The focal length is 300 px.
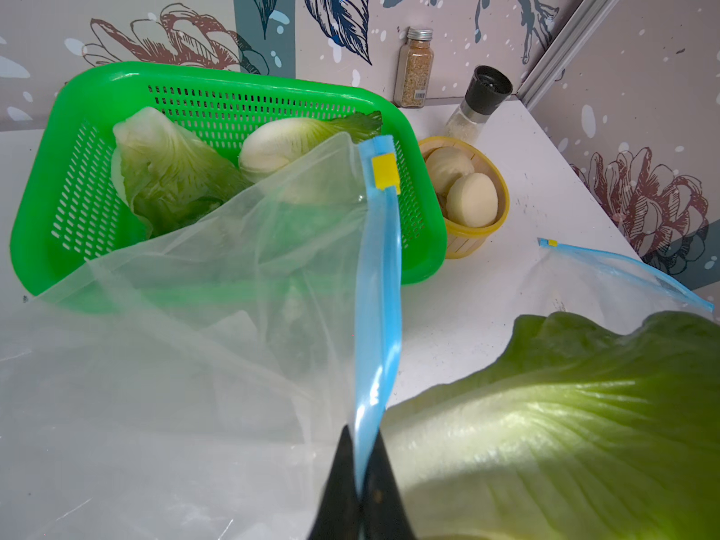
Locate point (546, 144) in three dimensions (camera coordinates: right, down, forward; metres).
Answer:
(0.399, -0.252, 0.651)

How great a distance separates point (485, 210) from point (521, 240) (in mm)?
140

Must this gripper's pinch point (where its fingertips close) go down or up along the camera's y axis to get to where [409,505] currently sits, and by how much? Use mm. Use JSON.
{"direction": "down", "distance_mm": 33}

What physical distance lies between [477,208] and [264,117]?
0.300m

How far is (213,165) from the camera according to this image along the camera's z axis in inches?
11.72

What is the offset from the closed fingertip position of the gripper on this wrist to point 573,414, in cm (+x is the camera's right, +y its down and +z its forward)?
(8.6, 0.5, 2.6)

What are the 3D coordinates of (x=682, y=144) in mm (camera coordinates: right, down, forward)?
(570, -208, 539)

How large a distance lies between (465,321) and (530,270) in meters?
0.160

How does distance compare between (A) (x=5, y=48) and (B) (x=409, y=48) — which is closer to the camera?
(A) (x=5, y=48)

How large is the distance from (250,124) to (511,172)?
0.469m

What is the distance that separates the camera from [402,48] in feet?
1.760

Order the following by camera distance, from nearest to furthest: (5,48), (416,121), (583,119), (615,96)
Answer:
1. (5,48)
2. (416,121)
3. (615,96)
4. (583,119)

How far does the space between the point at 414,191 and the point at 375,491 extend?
336mm

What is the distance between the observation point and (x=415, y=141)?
38.8cm

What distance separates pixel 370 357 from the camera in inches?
3.46

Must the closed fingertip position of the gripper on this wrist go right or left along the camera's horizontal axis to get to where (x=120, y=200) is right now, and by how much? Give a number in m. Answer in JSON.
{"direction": "left", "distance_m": 0.263}

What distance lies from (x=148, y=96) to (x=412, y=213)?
1.074 ft

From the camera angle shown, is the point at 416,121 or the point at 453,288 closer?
the point at 453,288

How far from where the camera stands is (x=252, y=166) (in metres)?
0.355

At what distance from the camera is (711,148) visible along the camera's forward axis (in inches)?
20.08

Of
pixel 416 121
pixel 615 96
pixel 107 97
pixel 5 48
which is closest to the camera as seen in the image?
pixel 107 97

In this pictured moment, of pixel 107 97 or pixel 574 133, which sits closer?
pixel 107 97

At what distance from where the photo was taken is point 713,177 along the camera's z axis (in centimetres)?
51.7

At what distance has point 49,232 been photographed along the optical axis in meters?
0.237

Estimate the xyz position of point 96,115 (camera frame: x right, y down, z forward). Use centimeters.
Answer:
(-27.1, -14.8, 30.4)

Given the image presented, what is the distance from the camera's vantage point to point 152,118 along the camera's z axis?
12.14 inches

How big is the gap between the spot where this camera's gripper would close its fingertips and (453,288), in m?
0.358
